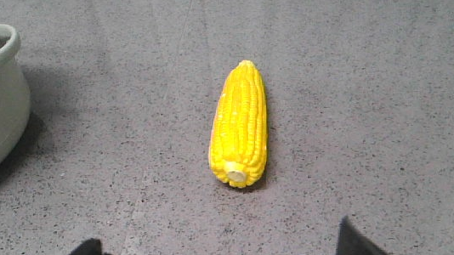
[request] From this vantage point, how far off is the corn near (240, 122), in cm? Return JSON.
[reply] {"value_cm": 37.3}
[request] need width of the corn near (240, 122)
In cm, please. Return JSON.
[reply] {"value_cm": 5.1}
